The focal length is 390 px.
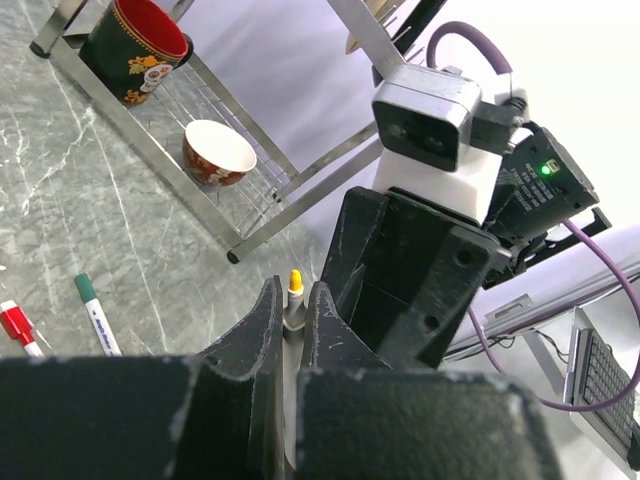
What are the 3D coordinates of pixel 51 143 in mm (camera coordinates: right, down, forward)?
(-319, -118, 462)

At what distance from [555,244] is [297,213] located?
34.2 centimetres

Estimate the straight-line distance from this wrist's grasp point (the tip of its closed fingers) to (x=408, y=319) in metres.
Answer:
0.061

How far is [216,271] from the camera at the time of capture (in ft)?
1.879

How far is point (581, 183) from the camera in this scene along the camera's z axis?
8.28 inches

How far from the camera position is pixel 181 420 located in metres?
0.033

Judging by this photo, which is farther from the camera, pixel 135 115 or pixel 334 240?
pixel 135 115

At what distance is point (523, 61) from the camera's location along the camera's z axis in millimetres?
730

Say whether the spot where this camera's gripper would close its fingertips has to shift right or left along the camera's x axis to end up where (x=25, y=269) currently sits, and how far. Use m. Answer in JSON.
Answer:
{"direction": "left", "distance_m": 0.269}

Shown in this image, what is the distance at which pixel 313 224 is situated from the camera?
0.925 metres

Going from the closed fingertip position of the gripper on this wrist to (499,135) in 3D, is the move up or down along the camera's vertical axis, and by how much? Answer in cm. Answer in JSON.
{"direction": "up", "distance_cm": 6.2}

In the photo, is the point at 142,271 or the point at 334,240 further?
the point at 142,271

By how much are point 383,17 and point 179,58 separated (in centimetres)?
28.7

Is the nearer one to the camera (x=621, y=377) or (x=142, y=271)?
(x=142, y=271)

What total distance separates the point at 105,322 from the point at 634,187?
921 mm

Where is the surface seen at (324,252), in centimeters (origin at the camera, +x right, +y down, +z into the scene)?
(1.3, 2.3, 89.5)

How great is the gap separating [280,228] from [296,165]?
1.195 feet

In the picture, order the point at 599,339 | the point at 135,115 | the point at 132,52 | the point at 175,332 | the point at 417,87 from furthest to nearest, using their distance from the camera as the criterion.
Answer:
the point at 599,339
the point at 135,115
the point at 132,52
the point at 175,332
the point at 417,87

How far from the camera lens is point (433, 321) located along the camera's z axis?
0.179 m

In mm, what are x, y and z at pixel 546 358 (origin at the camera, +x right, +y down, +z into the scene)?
(487, 248, 828)

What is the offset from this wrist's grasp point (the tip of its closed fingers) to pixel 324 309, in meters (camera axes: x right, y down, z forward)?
(0.008, 0.001, -0.040)

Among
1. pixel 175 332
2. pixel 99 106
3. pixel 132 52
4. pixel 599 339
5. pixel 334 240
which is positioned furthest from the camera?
pixel 599 339

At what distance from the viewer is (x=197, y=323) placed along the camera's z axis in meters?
0.492

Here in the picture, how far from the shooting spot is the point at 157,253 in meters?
0.501

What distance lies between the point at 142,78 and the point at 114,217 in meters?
0.207

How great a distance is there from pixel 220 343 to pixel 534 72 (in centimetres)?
84.7

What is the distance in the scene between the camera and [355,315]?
0.702 feet
